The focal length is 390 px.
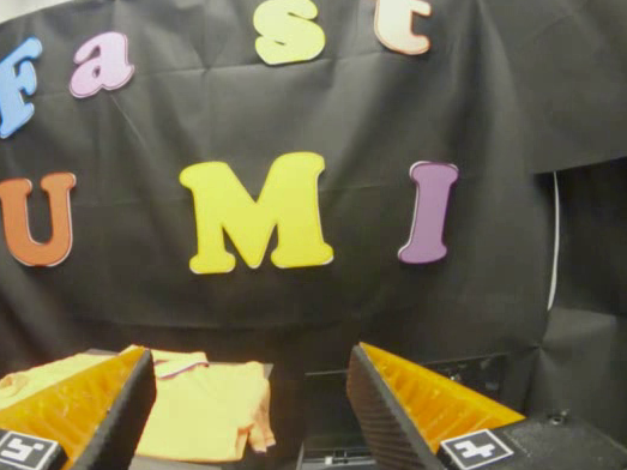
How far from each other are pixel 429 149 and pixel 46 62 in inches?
45.56

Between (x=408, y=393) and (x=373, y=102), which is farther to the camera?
(x=373, y=102)

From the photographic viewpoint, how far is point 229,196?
2.970 ft

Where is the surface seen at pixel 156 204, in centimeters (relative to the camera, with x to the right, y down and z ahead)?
(-38.7, -8.3, 90.0)

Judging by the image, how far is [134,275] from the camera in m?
0.94

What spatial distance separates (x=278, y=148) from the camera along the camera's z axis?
2.943ft

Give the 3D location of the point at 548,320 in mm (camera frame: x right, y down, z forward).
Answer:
(636, 273, 866)

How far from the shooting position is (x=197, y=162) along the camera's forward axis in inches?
35.12

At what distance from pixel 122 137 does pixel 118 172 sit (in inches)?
4.19

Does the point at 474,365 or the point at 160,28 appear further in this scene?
the point at 160,28

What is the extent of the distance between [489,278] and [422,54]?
2.241 ft

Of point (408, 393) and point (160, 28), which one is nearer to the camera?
point (408, 393)

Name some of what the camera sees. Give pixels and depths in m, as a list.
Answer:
- yellow clothes [199, 408]: 0.459 m

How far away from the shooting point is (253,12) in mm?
863

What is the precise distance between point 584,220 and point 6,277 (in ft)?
5.23

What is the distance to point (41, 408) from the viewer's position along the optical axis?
0.08 meters

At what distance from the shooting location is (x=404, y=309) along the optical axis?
97.3 cm

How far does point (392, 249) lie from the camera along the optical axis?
93.8 centimetres
